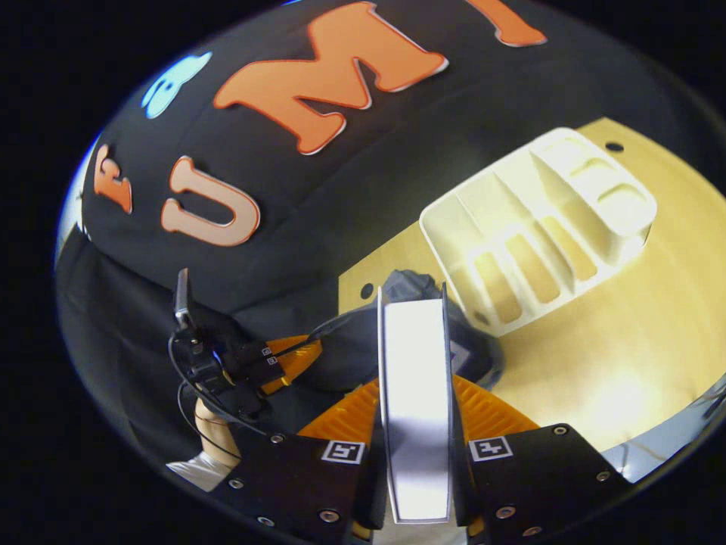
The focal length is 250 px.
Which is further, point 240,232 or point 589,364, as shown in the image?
point 240,232

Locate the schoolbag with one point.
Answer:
(407, 288)

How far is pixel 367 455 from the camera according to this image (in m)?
0.061

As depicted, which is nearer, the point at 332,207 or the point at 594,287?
the point at 594,287

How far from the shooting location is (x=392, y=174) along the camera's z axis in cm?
49.6

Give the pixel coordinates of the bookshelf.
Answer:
(544, 227)

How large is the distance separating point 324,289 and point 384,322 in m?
0.657

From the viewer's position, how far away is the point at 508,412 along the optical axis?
7.5 cm

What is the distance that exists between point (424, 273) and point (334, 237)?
0.256 meters

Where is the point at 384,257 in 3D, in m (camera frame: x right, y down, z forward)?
(0.063, -0.050, 0.716)

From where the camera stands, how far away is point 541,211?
1.292 ft

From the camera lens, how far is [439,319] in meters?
0.121

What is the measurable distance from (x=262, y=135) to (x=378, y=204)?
1.108ft

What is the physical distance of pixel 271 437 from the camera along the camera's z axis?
67 millimetres

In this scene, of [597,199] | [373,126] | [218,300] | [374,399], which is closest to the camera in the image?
[374,399]

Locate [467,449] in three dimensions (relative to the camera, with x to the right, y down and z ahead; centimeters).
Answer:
(3.2, 7.0, 5.6)

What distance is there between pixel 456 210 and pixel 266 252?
478 millimetres

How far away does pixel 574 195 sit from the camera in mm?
249

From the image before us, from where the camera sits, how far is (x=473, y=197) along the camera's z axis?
0.381 meters
